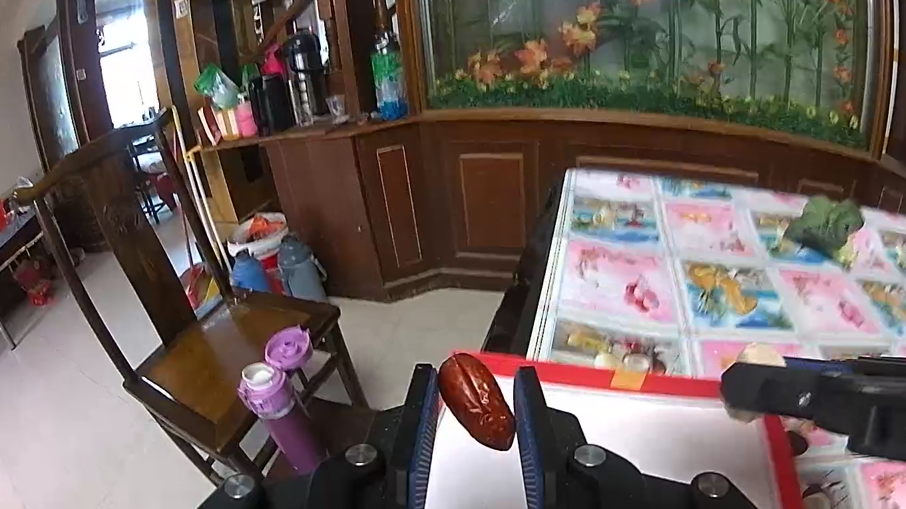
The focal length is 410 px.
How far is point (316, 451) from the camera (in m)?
0.502
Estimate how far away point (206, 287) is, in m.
1.716
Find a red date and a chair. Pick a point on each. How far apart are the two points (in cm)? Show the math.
Red date: at (477, 410), depth: about 10.8 cm
Chair: at (227, 346), depth: about 76.1 cm
Gap in the image plane: about 55.0 cm
Depth gap = 76.1 - 10.8 = 65.3 cm
Total distance = sqrt(gap in the image plane^2 + depth gap^2) = sqrt(55.0^2 + 65.3^2) = 85.4 cm
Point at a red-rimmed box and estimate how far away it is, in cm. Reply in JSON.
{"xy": [654, 386], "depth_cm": 28.0}
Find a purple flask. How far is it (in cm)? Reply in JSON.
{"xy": [281, 413], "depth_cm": 43.5}
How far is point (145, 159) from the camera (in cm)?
260.7
